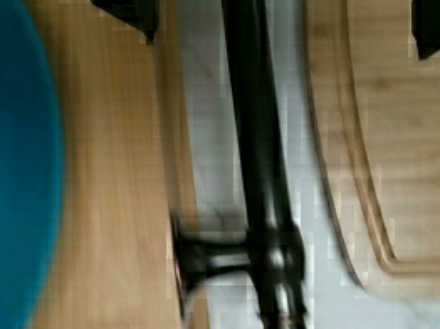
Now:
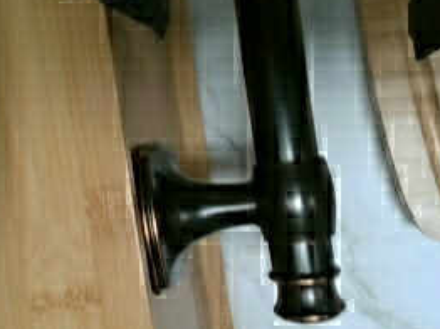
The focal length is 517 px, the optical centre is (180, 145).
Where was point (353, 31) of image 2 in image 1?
[312, 131]
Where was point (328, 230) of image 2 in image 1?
[301, 279]
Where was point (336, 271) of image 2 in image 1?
[305, 310]
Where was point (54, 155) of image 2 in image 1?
[115, 211]
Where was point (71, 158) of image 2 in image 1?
[128, 214]
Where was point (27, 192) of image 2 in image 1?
[93, 238]
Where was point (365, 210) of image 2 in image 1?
[320, 272]
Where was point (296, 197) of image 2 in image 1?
[277, 250]
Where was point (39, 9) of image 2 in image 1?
[113, 108]
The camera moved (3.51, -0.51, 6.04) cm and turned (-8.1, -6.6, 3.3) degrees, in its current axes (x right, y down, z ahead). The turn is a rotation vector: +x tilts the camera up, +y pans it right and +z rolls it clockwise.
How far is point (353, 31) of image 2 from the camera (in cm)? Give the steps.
Same point in image 1: (312, 131)
Lens distortion: small
Without the rotation = (312, 131) rotated by (8.1, 6.6, -3.3) degrees = (377, 45)
Shift in x = 377 − 353 = 24 px
Pixels from centre = 377 − 180 = 197 px
Depth = (focal length × move right − pixels from centre × move ahead) ÷ shift = (517 × 3.51 − 197 × 6.04) ÷ 24 = (1814.67 − 1189.88) ÷ 24 = 624.79 ÷ 24 = 26.0 cm
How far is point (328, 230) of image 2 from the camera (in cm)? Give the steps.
Same point in image 1: (301, 279)
Lens distortion: small
Without the rotation = (301, 279) rotated by (8.1, 6.6, -3.3) degrees = (367, 198)
Shift in x = 367 − 328 = 39 px
Pixels from centre = 367 − 180 = 187 px
Depth = (focal length × move right − pixels from centre × move ahead) ÷ shift = (517 × 3.51 − 187 × 6.04) ÷ 39 = (1814.67 − 1129.48) ÷ 39 = 685.19 ÷ 39 = 17.6 cm
